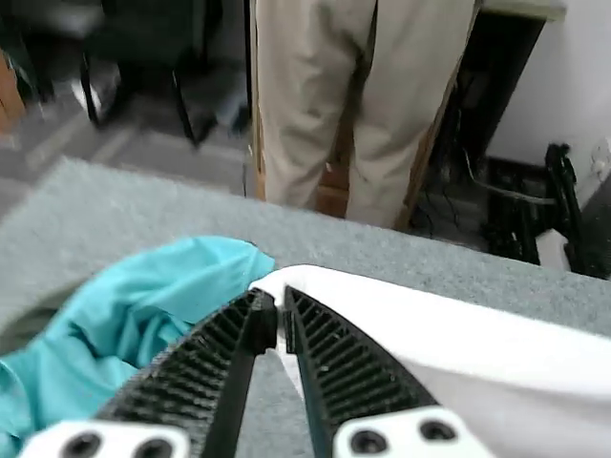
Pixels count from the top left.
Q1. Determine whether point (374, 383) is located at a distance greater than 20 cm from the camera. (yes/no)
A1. no

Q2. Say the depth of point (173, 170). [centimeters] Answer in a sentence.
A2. Point (173, 170) lies at roughly 163.9 cm from the camera.

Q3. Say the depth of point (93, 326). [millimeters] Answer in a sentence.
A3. Along the camera's viewing axis, point (93, 326) is 438 mm out.

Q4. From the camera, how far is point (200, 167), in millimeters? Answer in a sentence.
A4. From the lens, point (200, 167) is about 1650 mm away.

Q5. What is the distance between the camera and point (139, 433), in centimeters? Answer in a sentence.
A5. The depth of point (139, 433) is 7.1 cm.

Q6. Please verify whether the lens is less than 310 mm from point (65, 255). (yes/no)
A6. no

